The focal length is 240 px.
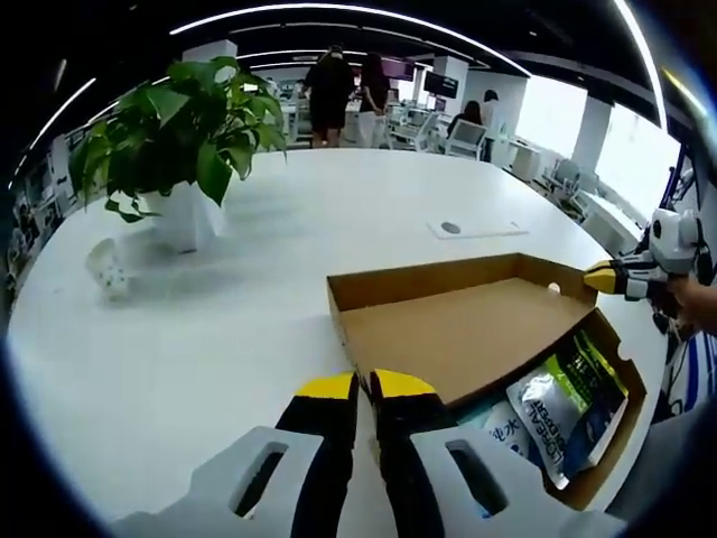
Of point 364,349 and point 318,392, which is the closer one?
point 318,392

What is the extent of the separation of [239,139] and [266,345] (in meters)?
0.280

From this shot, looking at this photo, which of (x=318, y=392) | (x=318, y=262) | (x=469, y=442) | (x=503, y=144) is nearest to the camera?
(x=469, y=442)

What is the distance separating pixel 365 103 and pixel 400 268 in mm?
2725

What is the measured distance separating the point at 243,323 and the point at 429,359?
206mm

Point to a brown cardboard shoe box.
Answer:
(627, 420)

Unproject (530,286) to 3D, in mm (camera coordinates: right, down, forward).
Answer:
(239, 28, 286)

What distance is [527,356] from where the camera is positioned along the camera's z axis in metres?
0.147

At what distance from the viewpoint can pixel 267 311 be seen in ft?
0.862

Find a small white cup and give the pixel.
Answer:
(109, 272)

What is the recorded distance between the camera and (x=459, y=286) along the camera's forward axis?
11.50 inches

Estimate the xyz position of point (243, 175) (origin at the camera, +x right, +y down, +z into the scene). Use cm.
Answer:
(-17.0, -12.7, 27.9)

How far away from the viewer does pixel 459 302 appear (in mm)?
260

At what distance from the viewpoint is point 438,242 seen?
0.403 meters

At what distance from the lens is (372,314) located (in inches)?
9.58

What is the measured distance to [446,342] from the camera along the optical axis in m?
0.185

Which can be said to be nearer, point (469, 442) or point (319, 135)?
point (469, 442)

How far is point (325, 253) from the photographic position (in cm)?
35.1

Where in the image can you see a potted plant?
[179,135]

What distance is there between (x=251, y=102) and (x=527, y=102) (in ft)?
20.273
